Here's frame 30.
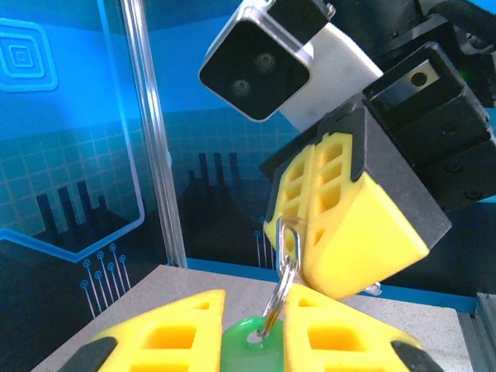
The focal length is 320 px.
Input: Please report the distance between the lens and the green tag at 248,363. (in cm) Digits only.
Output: 7.4
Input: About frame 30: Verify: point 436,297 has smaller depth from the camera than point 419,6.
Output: no
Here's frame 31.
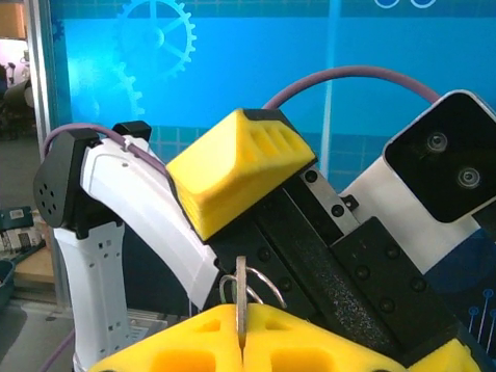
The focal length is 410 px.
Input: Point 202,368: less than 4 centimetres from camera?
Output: no
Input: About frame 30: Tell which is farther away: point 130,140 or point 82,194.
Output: point 130,140
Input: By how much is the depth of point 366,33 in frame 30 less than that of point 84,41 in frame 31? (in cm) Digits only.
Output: 54.3
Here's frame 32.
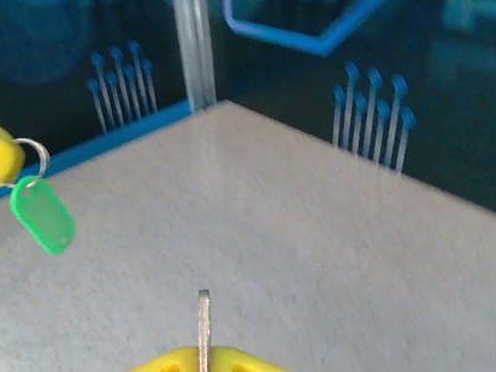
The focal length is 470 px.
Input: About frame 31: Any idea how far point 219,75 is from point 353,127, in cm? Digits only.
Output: 25.0
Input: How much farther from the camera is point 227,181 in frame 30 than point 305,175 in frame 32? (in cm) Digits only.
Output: 12.2
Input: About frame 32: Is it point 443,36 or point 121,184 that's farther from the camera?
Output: point 121,184
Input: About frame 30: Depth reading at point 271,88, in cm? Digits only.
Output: 15.1
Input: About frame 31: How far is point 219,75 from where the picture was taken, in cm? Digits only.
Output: 71.1
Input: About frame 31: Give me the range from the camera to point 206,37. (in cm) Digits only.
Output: 69.6
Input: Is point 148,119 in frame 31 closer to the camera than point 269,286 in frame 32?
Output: no
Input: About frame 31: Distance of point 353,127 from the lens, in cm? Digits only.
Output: 70.0
